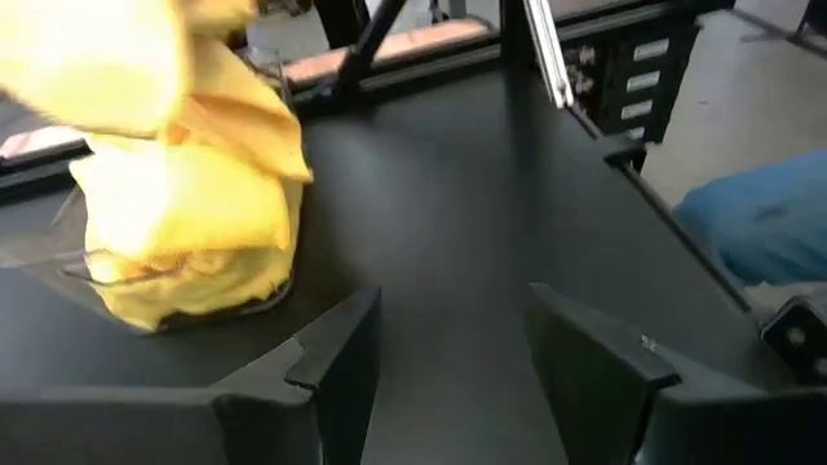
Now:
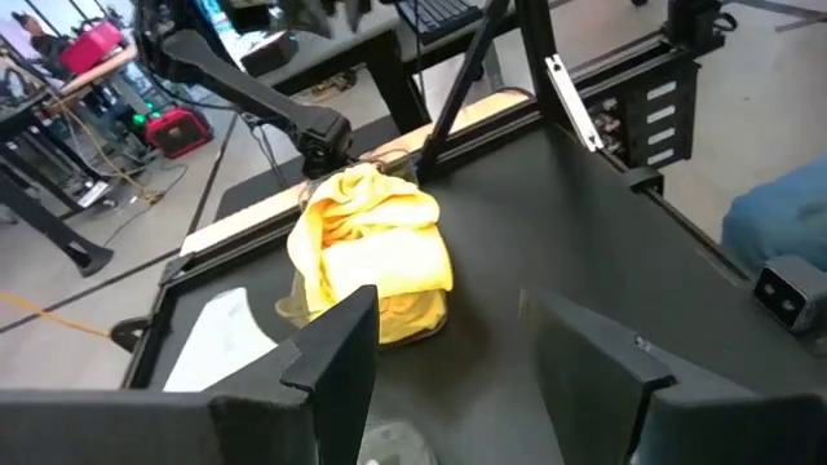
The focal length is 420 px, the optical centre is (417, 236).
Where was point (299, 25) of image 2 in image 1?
out of view
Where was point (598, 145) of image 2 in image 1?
[569, 100]
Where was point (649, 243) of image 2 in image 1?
[617, 237]
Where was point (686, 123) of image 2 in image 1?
[667, 99]
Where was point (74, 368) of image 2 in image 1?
out of view
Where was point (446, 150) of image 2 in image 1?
[373, 75]
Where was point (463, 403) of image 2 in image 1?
hidden
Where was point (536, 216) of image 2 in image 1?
[473, 177]
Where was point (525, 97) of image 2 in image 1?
[487, 29]
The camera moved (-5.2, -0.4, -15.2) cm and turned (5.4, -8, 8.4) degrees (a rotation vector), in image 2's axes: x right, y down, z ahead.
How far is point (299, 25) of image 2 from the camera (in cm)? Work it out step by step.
In image 1: out of view, so can't triangulate
Estimated depth ≈ 39.3 cm
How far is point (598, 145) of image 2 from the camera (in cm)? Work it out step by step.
In image 1: (569, 100)
Lens distortion: small
Corrected for the turn = (569, 100) rotated by (-5.4, 8, -8.4) degrees = (614, 110)
Disparity in y = 110 - 145 = -35 px
Pixels from centre = 110 - 236 = -126 px
Depth = (focal length · move down - pixels from centre · move ahead) / disparity = (420 · (-0.4) - (-126) · (-15.2)) / (-35) = (-168 - 1915.2) / (-35) = -2083.2 / (-35) = 59.5 cm
